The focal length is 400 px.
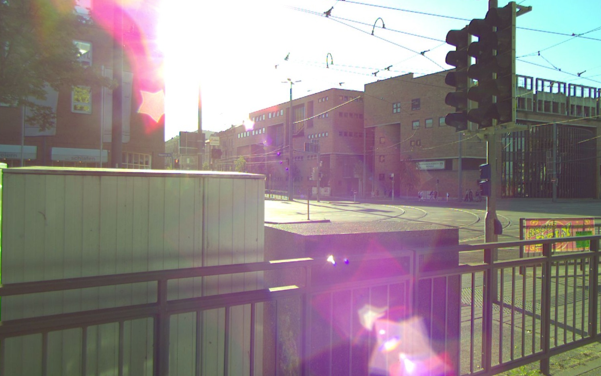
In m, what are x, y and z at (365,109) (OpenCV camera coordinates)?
(12.63, -14.79, 77.13)

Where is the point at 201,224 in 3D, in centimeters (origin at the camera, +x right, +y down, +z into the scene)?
(-382, 136, 1523)

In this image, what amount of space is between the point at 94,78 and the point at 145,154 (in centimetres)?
1729

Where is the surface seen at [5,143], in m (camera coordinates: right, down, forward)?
(-17.28, -2.48, 22.86)

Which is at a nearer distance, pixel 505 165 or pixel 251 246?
pixel 251 246

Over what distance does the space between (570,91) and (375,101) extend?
35024mm

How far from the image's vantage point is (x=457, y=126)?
5.30 m

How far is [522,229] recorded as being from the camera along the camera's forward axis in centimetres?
730

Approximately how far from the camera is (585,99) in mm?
73924

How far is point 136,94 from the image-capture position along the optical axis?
2657cm

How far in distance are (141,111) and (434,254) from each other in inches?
922

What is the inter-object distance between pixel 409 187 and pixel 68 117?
184 feet

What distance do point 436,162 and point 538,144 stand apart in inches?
667

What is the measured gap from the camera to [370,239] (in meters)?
11.4

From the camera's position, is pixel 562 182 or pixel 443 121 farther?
pixel 562 182

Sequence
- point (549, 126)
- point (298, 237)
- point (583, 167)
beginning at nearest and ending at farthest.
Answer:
1. point (298, 237)
2. point (549, 126)
3. point (583, 167)

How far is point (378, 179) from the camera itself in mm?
74616

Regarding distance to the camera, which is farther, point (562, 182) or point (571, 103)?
point (571, 103)

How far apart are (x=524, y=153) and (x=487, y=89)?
70.0 meters

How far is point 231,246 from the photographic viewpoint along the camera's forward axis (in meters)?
10.0

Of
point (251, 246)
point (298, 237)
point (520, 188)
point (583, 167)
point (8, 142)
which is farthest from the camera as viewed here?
point (583, 167)

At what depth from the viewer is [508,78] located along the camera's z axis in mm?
4471

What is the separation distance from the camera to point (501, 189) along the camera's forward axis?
6569cm
